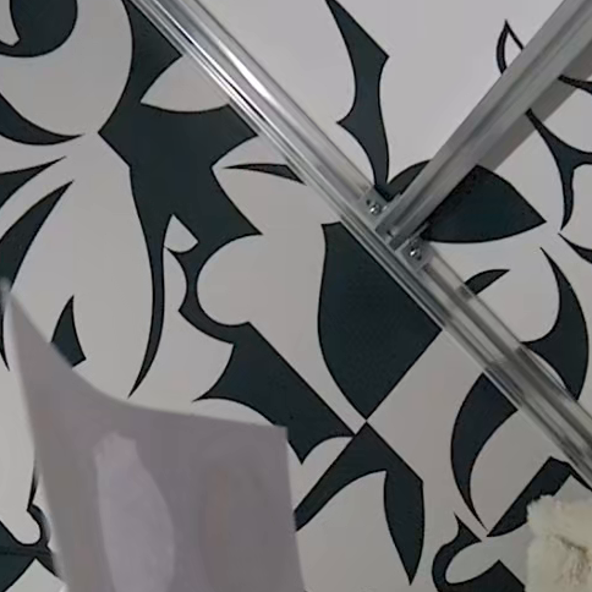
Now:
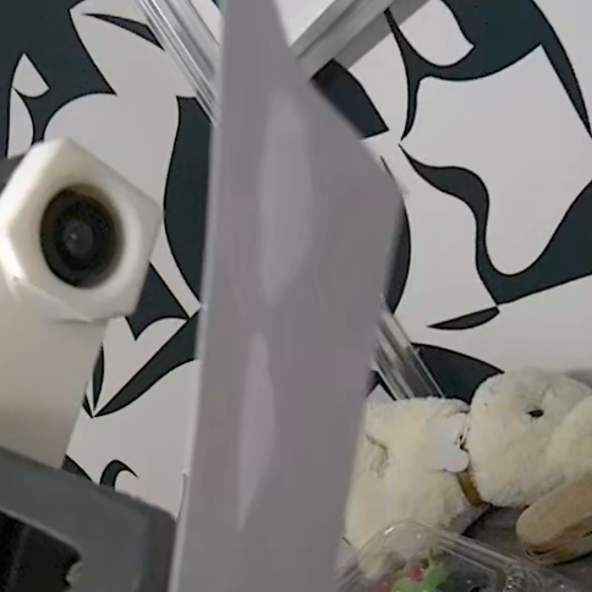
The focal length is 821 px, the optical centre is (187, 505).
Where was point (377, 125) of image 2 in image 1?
[531, 220]
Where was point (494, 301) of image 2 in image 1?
out of view
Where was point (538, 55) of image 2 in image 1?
out of view
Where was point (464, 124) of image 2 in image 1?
out of view
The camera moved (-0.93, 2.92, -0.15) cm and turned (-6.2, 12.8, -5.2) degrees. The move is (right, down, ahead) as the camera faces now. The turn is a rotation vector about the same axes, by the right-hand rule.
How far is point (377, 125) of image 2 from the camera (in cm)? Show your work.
In image 1: (531, 220)
Lens distortion: small, but non-square pixels can throw off triangulation
Estimated depth ≈ 73.9 cm
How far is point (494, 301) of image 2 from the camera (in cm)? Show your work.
In image 1: out of view, so can't triangulate
Estimated depth ≈ 77.9 cm
